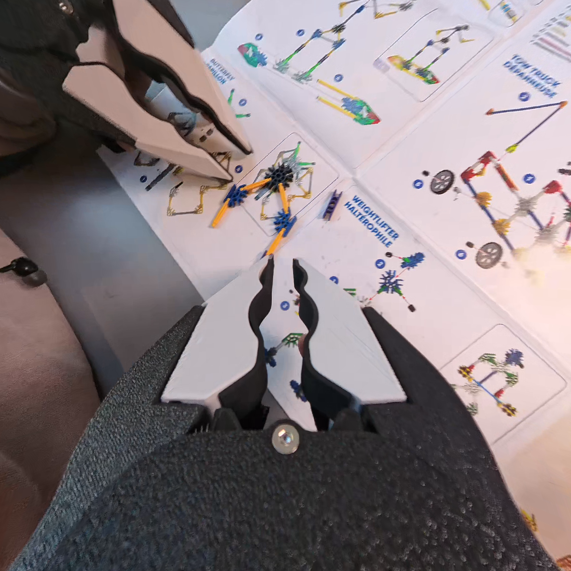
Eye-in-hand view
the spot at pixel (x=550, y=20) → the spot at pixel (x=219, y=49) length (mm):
250
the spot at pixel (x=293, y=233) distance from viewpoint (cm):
17.9
